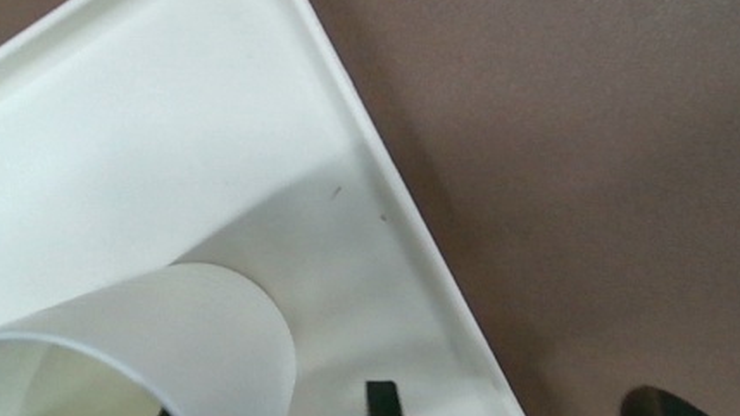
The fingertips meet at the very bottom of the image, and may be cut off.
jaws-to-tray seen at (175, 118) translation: 33 millimeters to the left, 71 millimeters up, 40 millimeters forward.
